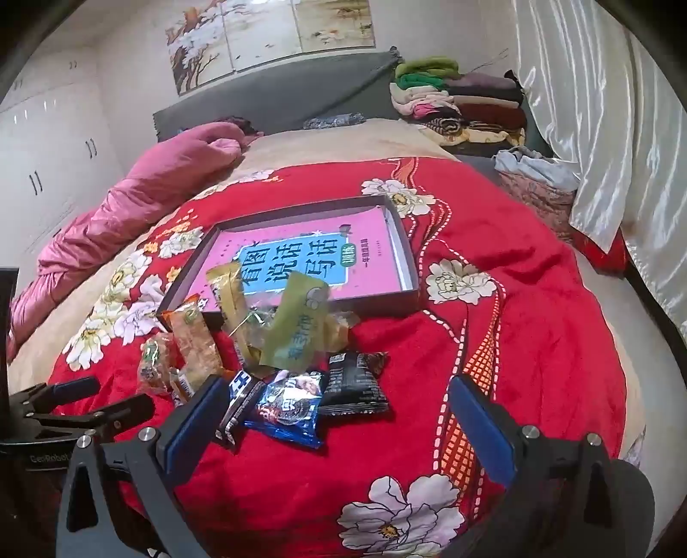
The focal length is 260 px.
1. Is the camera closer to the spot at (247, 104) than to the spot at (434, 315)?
no
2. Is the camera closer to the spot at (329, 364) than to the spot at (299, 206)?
yes
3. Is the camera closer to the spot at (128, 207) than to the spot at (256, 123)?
yes
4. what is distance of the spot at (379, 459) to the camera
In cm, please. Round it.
17
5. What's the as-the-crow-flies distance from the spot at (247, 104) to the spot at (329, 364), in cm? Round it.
231
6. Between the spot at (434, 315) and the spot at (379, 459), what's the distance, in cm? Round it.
14
